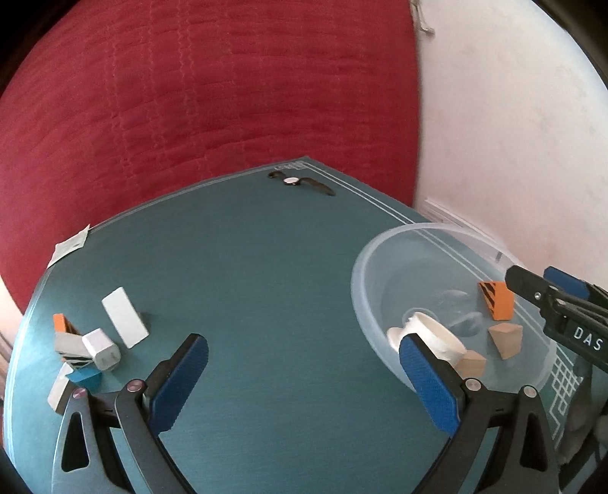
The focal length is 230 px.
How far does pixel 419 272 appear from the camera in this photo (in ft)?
0.80

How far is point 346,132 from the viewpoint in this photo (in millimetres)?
627

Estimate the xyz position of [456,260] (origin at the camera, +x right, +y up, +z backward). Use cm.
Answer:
(19.0, 0.8, -25.3)

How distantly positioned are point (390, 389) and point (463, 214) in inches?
32.82

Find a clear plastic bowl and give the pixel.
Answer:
[364,266]

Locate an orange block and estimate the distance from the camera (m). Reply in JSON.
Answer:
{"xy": [497, 302], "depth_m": 0.181}

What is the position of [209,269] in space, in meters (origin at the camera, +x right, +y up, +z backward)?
(-0.117, -0.003, -0.267)

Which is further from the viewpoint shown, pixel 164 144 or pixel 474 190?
pixel 474 190

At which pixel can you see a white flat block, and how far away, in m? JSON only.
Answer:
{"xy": [124, 317], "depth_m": 0.183}

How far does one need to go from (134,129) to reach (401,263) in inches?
24.88

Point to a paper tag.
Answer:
(70, 246)

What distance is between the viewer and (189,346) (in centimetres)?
8.9

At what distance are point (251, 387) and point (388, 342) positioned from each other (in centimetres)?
10.5

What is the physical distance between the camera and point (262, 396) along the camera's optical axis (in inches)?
5.97

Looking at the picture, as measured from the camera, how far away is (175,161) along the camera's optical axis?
47.9 centimetres

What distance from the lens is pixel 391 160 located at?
0.76m

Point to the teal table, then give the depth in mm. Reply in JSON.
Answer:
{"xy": [266, 285], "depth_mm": 242}

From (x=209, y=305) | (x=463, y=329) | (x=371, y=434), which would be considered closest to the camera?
(x=371, y=434)

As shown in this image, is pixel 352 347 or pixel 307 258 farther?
pixel 307 258

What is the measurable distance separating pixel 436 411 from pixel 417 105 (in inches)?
38.22

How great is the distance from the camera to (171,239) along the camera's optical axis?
32.7 cm

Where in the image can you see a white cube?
(102, 348)

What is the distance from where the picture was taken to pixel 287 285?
240 mm
